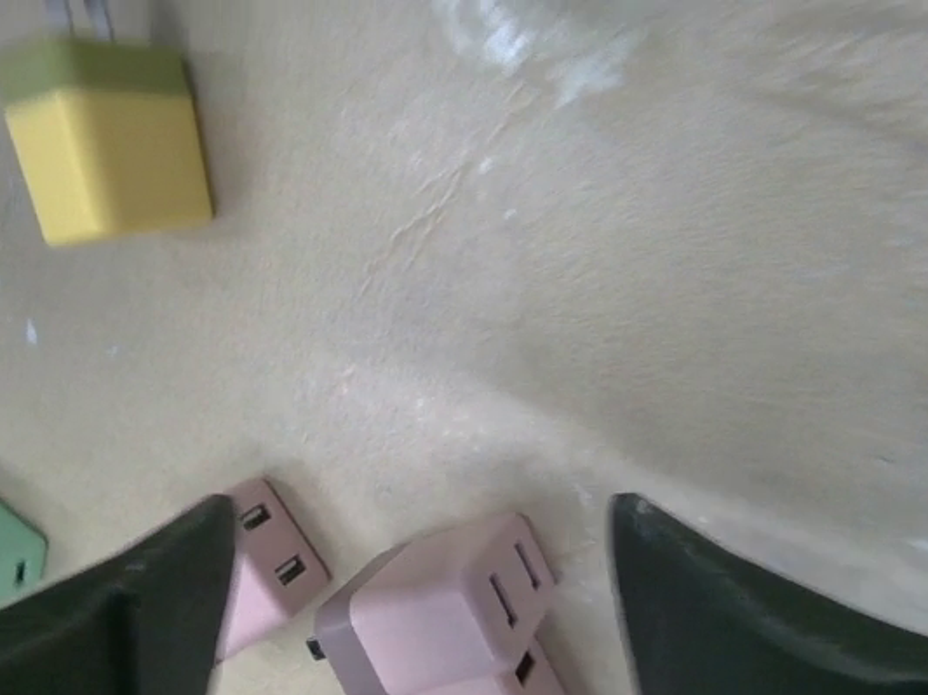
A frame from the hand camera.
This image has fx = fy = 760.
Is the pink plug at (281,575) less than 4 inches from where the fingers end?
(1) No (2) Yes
(2) Yes
